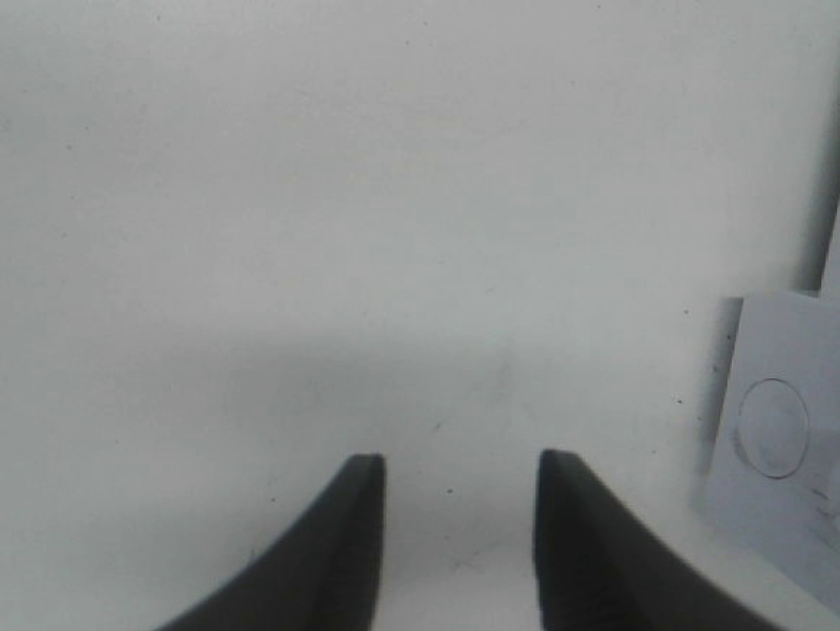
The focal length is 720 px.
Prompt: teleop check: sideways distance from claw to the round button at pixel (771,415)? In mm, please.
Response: right by 116

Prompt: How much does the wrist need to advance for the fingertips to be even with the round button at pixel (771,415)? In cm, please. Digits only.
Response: 13

